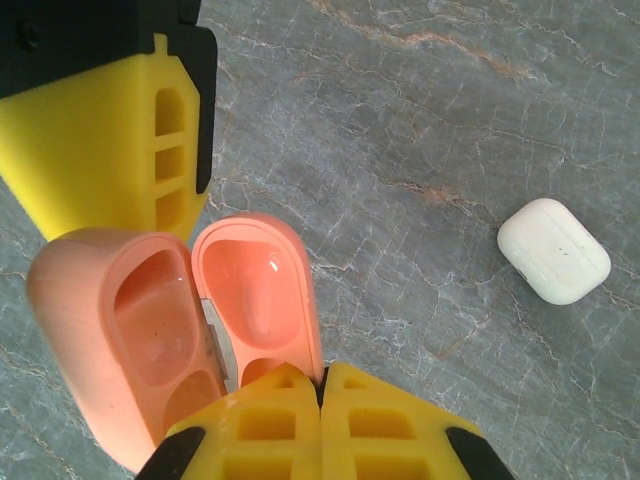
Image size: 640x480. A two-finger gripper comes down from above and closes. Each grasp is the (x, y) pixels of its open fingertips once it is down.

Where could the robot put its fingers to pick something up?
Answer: [[502, 284], [586, 221]]

